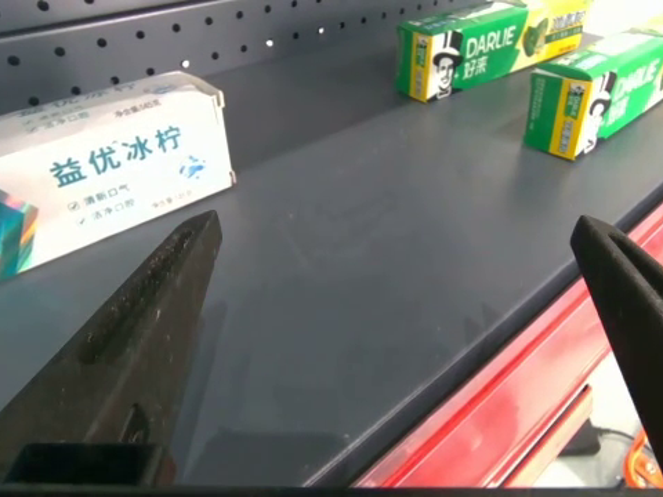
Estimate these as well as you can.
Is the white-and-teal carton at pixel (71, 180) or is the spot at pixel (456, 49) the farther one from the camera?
I think the spot at pixel (456, 49).
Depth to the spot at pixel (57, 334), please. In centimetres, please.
Depth: 19.3 centimetres.
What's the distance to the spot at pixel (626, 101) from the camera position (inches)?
About 10.9 inches from the camera.
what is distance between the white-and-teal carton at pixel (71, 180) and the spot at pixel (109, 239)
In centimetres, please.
The distance is about 3.5 centimetres.
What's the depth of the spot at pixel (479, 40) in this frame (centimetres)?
That's 32.4 centimetres.
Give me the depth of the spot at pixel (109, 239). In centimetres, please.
Around 22.9 centimetres.
